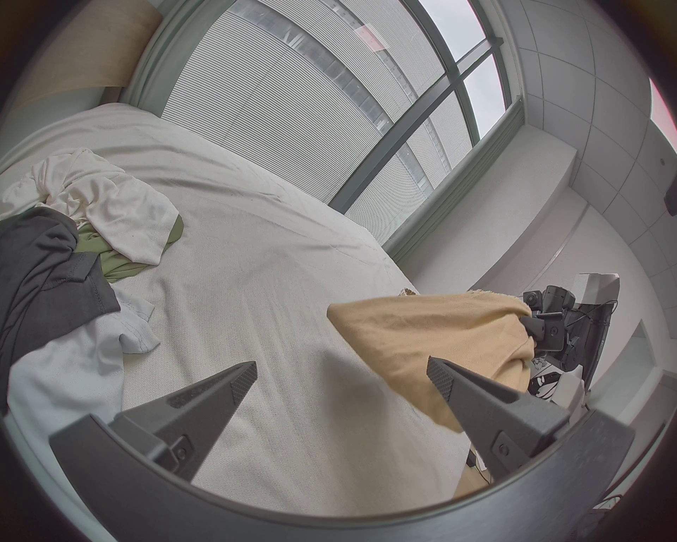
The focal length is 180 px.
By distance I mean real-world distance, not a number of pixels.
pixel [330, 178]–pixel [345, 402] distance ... 4.6ft.
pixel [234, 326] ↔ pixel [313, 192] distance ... 4.3ft.
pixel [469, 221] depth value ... 5.5ft.
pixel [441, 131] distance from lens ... 4.0ft.
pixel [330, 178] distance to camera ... 4.3ft.
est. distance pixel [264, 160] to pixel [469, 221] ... 6.6ft.
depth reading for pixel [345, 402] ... 0.8ft.
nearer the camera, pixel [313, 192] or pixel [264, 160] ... Pixel [264, 160].
